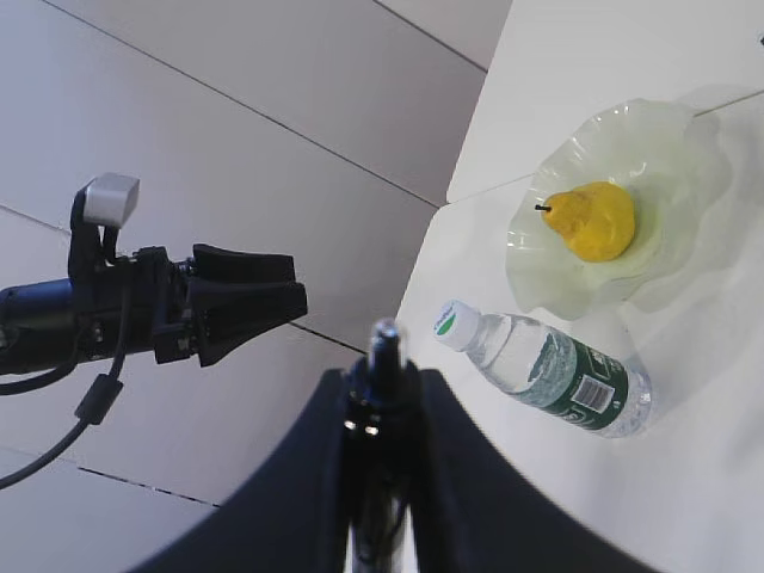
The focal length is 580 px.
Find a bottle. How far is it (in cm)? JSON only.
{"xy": [534, 363], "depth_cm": 41.1}
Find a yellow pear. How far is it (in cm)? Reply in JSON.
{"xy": [592, 215], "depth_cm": 51.7}
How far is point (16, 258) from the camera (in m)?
1.128
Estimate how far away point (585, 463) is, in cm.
48.2
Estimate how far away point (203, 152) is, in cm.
128.6
